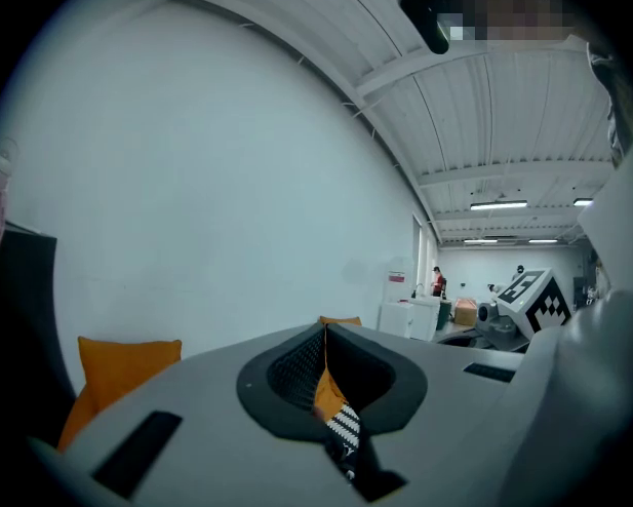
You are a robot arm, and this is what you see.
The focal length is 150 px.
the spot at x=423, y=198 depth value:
2.5 m
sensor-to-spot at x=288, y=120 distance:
0.8 m
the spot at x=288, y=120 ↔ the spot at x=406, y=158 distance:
1.9 m
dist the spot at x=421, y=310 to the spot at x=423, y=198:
2.1 m
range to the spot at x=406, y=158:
1.8 m
